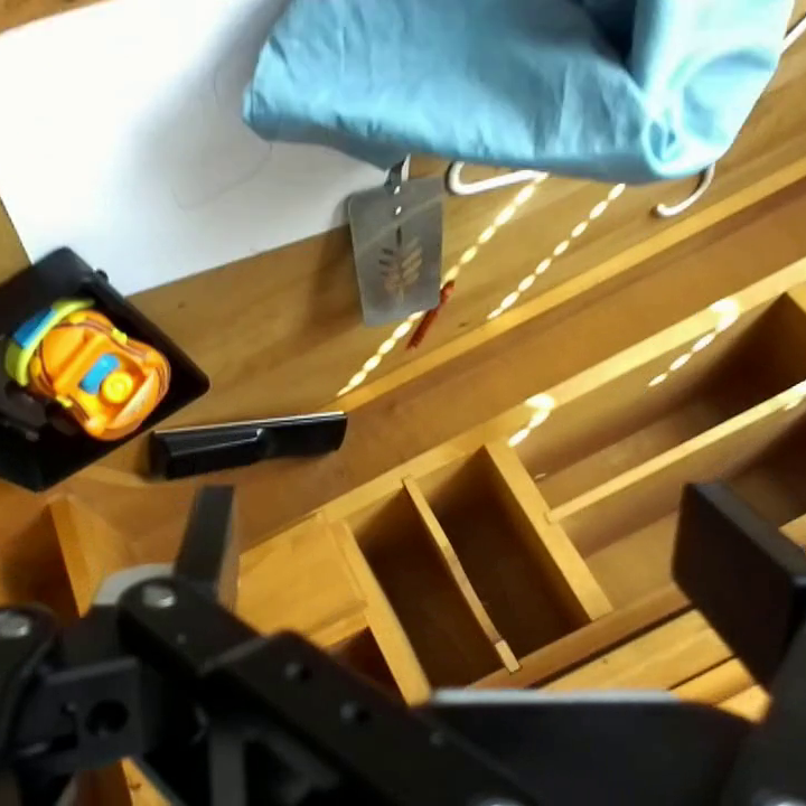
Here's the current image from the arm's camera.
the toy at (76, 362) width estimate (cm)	6.4
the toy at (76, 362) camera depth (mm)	514
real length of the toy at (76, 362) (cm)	10.6
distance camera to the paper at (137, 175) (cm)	51.9
